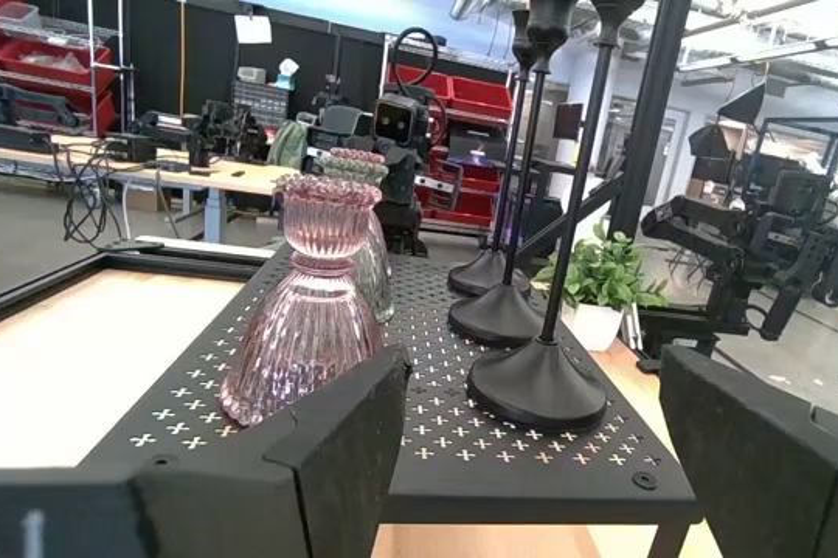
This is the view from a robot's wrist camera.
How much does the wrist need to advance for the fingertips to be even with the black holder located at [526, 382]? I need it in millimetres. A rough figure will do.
106 mm
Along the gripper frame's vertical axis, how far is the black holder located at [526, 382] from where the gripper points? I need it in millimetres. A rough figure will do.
down: 67 mm
